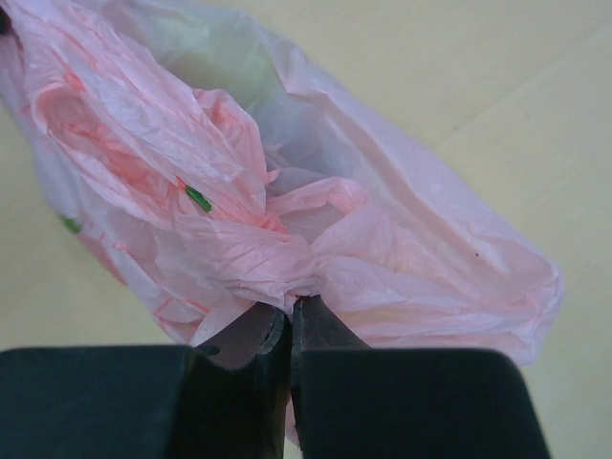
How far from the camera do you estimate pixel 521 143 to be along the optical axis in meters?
0.281

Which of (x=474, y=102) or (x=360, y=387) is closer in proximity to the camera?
(x=360, y=387)

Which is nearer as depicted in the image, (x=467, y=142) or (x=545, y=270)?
(x=545, y=270)

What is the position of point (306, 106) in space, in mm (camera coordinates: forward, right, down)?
(276, -1, -92)

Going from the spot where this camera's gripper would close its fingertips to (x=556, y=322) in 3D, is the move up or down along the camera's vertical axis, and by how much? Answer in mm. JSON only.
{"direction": "down", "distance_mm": 44}

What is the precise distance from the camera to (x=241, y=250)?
132 millimetres

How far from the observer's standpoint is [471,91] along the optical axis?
29.0 centimetres

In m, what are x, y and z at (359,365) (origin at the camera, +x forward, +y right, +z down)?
(0.033, 0.004, 0.012)

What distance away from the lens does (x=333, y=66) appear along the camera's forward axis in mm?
301

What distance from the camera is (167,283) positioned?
0.159m

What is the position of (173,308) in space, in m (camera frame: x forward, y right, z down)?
(0.161, -0.057, 0.032)

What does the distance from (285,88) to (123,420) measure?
0.276m

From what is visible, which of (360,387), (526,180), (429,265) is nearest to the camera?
(360,387)

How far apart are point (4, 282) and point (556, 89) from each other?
0.459 metres

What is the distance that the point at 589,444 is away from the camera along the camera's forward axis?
250 millimetres

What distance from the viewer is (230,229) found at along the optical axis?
0.135 meters

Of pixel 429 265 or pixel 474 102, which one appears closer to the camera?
pixel 429 265

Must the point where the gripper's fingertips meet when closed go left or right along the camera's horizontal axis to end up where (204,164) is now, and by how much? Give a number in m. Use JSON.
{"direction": "left", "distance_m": 0.035}

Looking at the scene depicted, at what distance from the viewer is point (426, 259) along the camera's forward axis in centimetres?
24.0

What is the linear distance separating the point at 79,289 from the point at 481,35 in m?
0.374

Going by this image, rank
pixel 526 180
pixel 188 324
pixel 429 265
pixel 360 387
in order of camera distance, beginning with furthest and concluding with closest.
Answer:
pixel 526 180 → pixel 429 265 → pixel 188 324 → pixel 360 387

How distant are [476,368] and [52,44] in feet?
0.658

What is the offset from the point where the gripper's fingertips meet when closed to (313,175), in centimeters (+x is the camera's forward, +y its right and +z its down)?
(11.7, 0.9, -5.9)

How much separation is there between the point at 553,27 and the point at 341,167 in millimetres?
203

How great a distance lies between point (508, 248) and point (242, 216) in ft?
0.612

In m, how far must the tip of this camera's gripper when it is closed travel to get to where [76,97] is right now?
0.119

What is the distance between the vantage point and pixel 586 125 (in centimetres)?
27.9
